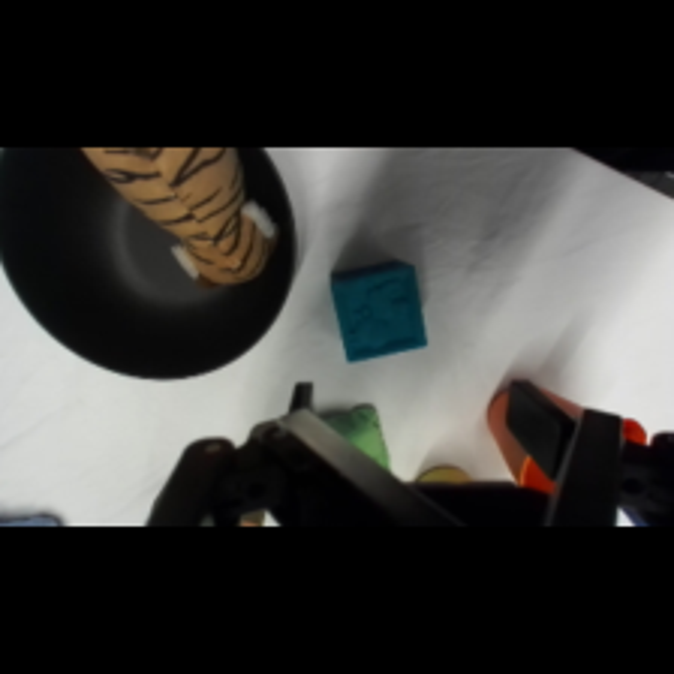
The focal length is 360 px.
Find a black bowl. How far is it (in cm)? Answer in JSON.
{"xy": [103, 278], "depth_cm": 26.7}
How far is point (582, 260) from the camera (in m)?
0.286
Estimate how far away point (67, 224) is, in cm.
24.7
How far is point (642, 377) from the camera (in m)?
0.312
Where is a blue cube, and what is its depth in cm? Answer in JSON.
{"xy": [380, 314], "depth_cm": 24.3}
